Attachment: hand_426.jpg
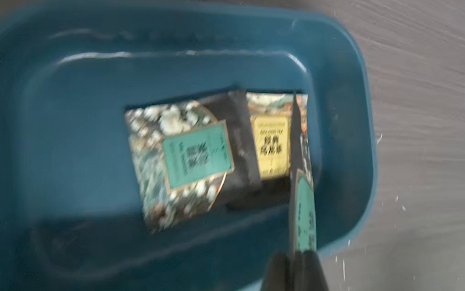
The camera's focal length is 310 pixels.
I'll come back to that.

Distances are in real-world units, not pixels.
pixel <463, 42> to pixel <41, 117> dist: 21.5 inches.
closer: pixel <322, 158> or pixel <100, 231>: Pixel <100, 231>.
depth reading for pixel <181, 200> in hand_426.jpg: 9.4 inches.
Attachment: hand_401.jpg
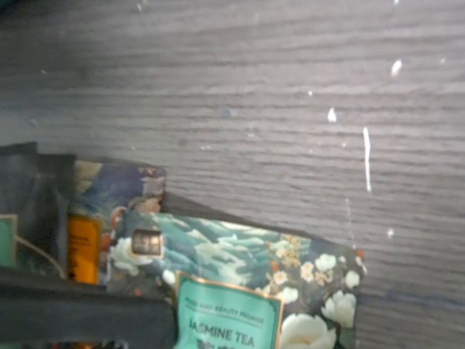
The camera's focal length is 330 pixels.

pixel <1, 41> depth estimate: 6.7 inches.
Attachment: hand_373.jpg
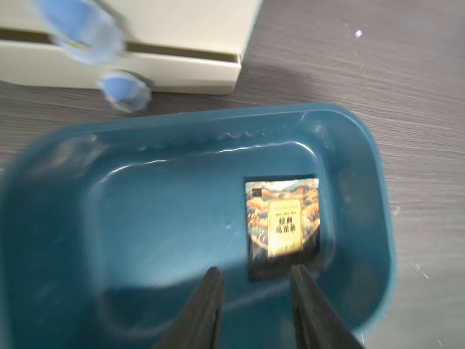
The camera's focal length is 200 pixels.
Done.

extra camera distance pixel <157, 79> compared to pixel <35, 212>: 1.2 inches.
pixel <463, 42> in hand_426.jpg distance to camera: 16.7 inches.
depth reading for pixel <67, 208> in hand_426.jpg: 8.5 inches.
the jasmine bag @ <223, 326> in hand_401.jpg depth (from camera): 3.9 inches.
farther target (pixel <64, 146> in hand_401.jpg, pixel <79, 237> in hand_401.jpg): Pixel <64, 146> in hand_401.jpg.
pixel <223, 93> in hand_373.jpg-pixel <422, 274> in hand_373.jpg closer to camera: Pixel <223, 93> in hand_373.jpg.
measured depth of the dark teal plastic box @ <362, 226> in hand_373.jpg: 6.7 inches.
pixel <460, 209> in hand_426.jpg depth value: 16.5 inches.
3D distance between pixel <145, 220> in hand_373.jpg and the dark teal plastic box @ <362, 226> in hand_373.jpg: 7.6 inches.
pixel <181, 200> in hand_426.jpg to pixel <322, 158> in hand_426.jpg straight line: 5.3 inches.
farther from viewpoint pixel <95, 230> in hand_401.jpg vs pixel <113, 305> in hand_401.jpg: Pixel <95, 230> in hand_401.jpg.
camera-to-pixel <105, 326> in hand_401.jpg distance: 3.6 inches.
